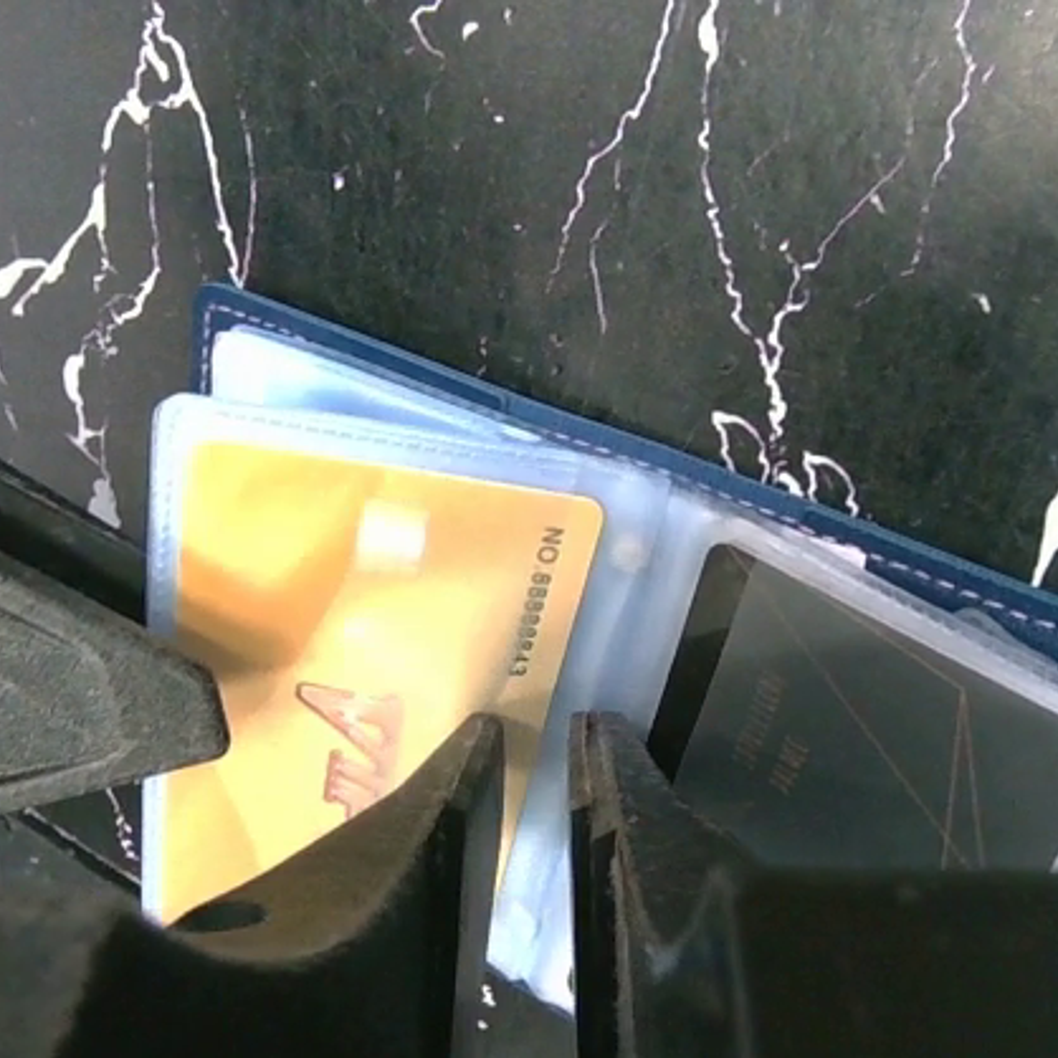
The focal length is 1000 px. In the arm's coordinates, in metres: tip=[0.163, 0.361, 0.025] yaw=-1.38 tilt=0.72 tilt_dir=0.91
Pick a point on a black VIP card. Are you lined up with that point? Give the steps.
Black VIP card: pixel (831, 740)
Where the gripper would land if lowered vertically: (534, 729)
Error right in the picture ≈ 0.043 m
Error up in the picture ≈ 0.007 m
Picture right, in the arm's axes = (cos(yaw), sin(yaw)) = (cos(-1.38), sin(-1.38)) = (0.190, -0.982)
Picture up, in the arm's axes = (-sin(yaw), cos(yaw)) = (0.982, 0.190)
Move = error right × picture right + error up × picture up = 0.043 × (0.190, -0.982) + 0.007 × (0.982, 0.190) = (0.015, -0.041) m
Target = tip + move = (0.163, 0.361) + (0.015, -0.041) = (0.178, 0.320) m
Length of the move = √(0.015² + (-0.041)²) = 0.044 m
Lined up (within 0.02 m)? 0.044 ≥ 0.02, so no
